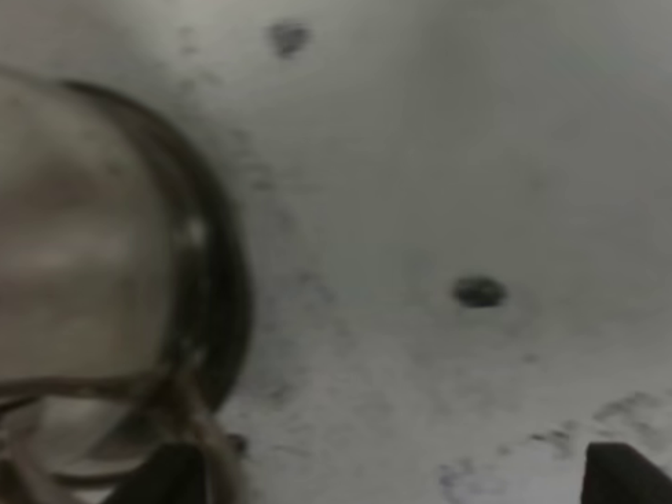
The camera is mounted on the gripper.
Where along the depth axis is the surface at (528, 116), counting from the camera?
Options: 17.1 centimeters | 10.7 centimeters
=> 17.1 centimeters
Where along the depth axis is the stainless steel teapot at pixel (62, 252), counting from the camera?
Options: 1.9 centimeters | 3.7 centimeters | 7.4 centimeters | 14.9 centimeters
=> 14.9 centimeters
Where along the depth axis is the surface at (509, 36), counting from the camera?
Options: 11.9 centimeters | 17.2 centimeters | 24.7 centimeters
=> 17.2 centimeters
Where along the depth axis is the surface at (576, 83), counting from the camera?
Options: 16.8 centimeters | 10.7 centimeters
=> 16.8 centimeters
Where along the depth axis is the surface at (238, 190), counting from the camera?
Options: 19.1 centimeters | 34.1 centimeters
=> 19.1 centimeters
